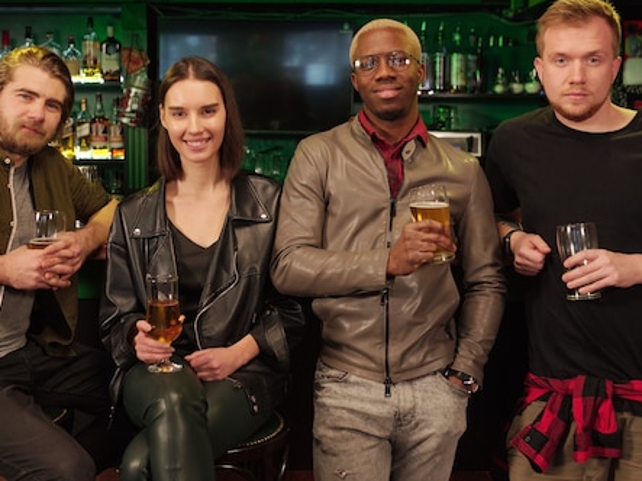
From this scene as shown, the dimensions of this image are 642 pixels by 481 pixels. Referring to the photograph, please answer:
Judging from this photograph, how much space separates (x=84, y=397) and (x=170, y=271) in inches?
17.6

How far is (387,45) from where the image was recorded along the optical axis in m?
2.25

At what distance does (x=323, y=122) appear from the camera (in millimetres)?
5988

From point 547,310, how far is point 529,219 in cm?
23

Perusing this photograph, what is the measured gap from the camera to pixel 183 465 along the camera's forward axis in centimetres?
201

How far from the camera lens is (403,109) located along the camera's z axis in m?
2.28

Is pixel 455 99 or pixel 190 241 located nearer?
pixel 190 241

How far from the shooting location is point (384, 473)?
2296mm

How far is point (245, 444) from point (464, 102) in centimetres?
444

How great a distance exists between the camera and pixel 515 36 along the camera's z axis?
6292 millimetres

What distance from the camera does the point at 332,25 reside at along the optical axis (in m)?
5.96

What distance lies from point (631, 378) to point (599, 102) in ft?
2.17

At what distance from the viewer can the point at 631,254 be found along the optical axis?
211 centimetres

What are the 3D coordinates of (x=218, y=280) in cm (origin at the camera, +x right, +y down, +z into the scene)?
(-27, 10, 233)

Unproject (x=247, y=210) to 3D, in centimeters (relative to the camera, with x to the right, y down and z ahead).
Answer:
(-20, -8, 238)

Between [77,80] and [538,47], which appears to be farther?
[77,80]

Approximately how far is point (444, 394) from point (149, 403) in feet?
2.40

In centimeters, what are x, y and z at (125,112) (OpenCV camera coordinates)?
(-121, -79, 553)

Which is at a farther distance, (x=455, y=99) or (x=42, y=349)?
(x=455, y=99)

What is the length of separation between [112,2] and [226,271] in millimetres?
4100

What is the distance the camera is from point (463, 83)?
6.04 meters
